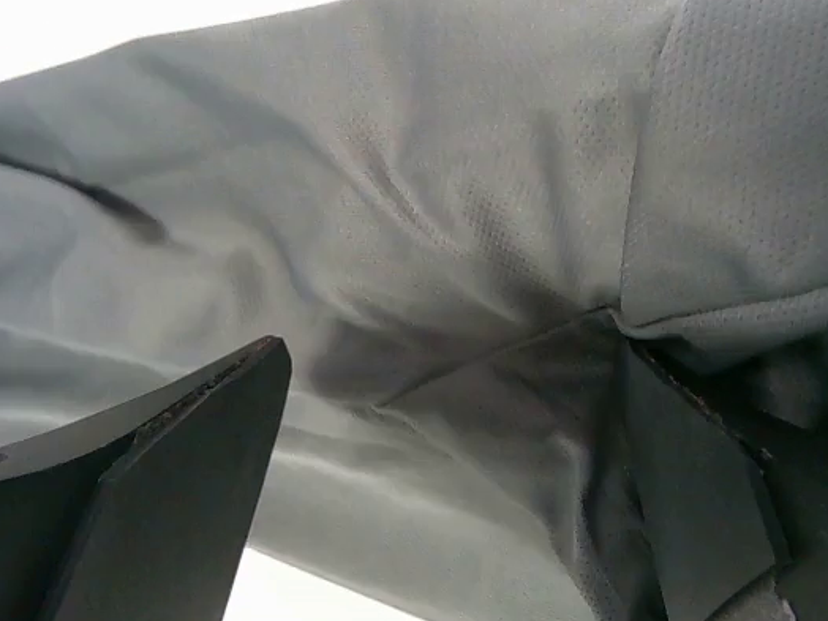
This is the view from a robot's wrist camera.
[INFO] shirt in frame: yes
